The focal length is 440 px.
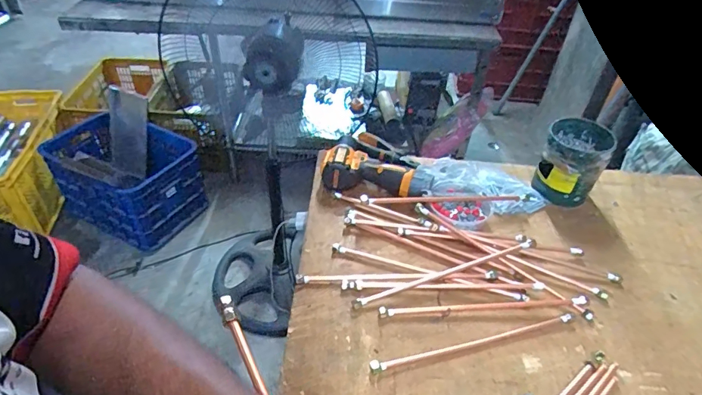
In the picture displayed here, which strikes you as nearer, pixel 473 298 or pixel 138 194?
pixel 473 298

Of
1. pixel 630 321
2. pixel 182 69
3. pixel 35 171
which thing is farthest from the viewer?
pixel 182 69

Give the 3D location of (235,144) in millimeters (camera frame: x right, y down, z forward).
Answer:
(-509, -235, 1952)

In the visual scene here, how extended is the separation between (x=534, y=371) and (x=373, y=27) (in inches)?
52.93

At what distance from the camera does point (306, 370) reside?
1.883ft

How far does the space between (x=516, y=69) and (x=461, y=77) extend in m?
0.32

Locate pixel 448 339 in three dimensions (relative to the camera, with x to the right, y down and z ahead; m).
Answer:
(0.135, 0.197, 0.616)

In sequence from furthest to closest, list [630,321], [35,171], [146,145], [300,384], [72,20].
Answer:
1. [146,145]
2. [35,171]
3. [72,20]
4. [630,321]
5. [300,384]

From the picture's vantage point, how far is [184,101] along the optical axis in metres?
2.29

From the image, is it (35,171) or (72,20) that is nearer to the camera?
(72,20)

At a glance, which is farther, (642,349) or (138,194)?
(138,194)

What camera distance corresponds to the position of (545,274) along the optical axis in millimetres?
701

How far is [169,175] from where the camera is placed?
1634 mm

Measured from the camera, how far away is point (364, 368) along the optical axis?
579 millimetres

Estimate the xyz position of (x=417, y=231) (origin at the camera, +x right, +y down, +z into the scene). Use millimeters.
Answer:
(112, 58, 743)

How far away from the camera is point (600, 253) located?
738 millimetres

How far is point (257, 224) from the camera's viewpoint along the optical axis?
1.82 m

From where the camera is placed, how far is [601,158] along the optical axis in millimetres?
749

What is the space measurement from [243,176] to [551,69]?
1.67 metres

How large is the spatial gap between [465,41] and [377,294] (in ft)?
4.02

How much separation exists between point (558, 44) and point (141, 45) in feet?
7.31

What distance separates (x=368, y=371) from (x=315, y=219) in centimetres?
28.9

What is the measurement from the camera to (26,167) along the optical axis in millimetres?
1617
